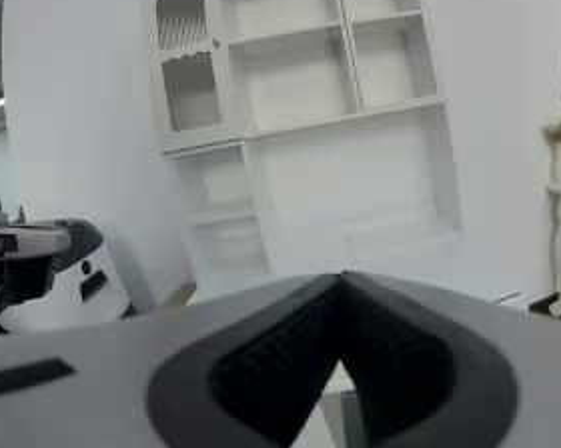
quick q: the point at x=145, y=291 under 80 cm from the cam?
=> no
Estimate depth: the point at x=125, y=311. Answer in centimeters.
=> 131.5 cm
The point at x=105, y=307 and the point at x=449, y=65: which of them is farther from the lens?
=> the point at x=105, y=307
